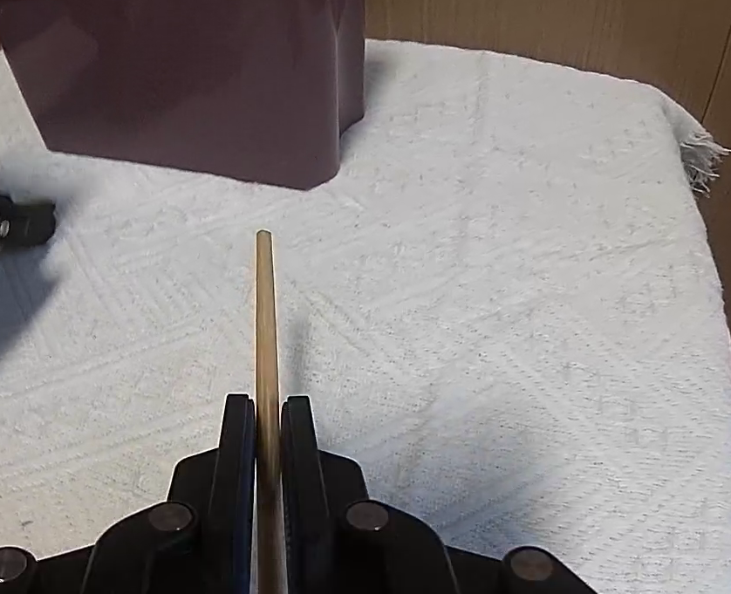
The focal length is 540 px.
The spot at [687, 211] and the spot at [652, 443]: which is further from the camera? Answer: spot at [687, 211]
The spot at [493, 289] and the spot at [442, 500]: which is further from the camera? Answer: spot at [493, 289]
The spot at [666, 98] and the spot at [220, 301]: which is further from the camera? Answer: spot at [666, 98]
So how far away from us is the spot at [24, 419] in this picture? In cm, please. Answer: 16.4
